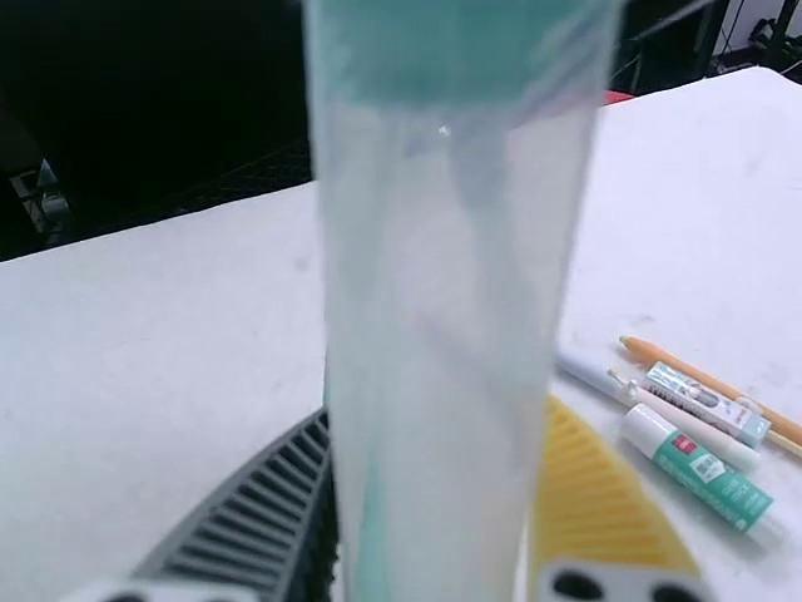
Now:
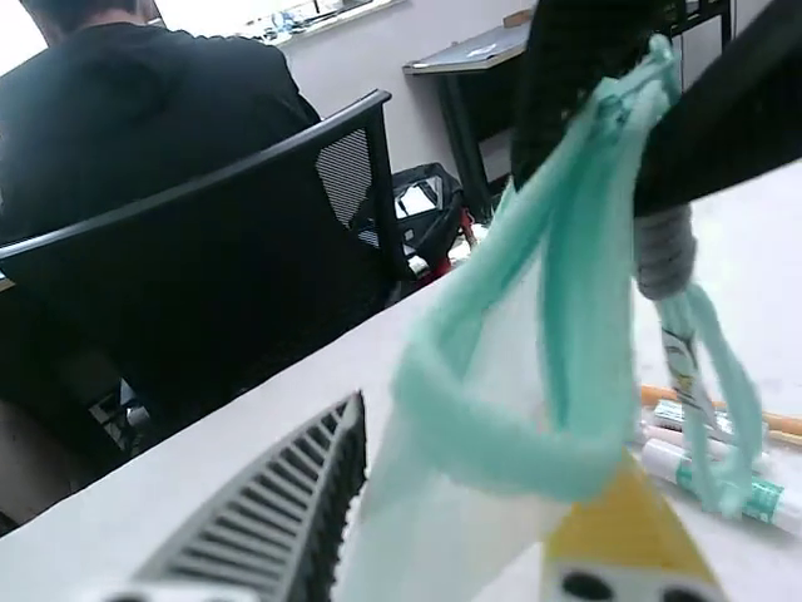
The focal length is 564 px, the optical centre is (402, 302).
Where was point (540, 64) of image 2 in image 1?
moved
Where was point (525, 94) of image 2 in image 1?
moved
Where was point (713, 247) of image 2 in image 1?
[749, 205]
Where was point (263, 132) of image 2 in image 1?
out of view
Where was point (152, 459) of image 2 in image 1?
[57, 263]
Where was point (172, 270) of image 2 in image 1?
[123, 41]
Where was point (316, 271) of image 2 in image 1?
[296, 98]
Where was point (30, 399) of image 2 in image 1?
out of view
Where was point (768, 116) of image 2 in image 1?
out of view
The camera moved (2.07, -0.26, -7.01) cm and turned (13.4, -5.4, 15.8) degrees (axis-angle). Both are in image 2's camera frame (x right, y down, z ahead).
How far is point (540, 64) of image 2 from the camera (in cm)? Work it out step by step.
Match in image 1: it moved, so can't triangulate
Depth: about 11.4 cm
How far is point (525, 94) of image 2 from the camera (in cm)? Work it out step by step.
Match in image 1: it moved, so can't triangulate
Depth: about 12.0 cm
